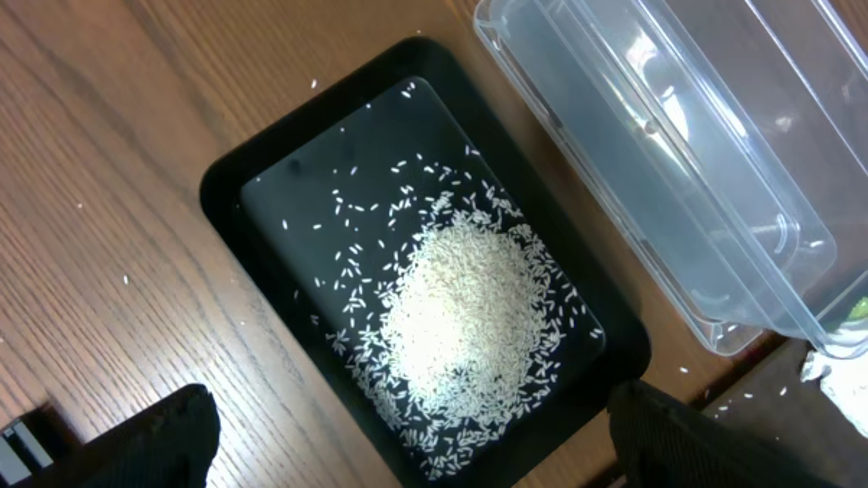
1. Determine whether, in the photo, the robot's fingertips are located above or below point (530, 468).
above
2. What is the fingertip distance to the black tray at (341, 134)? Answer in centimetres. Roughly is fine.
approx. 26 centimetres
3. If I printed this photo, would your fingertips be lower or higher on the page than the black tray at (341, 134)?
lower
